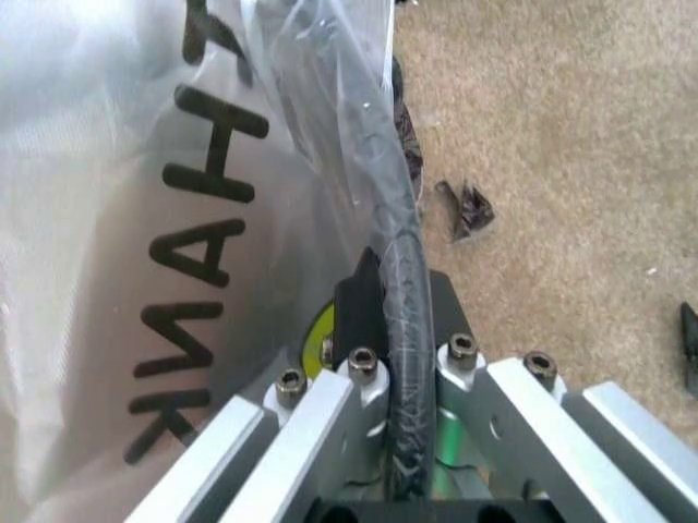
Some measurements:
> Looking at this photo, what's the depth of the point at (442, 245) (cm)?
35.0 cm
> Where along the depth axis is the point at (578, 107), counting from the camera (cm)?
36.1 cm
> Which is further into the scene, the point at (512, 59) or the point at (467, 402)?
the point at (512, 59)
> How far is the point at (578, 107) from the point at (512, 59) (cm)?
7.9 cm
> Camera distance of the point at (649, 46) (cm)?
36.4 cm
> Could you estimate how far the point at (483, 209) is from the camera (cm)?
35.1 cm
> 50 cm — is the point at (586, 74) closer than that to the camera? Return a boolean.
true
